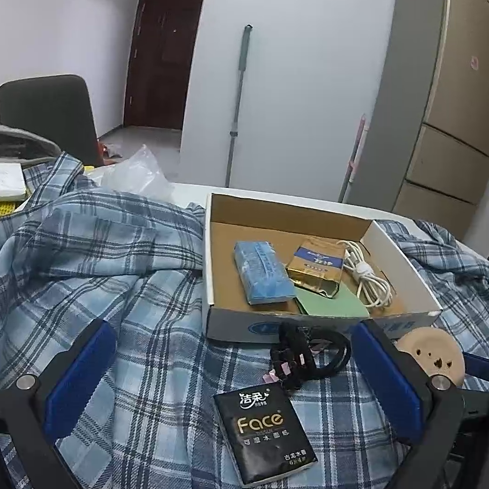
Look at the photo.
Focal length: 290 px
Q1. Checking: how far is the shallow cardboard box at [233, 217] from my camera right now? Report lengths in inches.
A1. 13.8

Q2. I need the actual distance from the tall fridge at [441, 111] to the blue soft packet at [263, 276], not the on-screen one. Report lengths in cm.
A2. 107.2

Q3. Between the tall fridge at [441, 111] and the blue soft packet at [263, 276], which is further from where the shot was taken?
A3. tall fridge

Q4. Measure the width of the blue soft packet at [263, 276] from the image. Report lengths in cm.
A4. 4.1

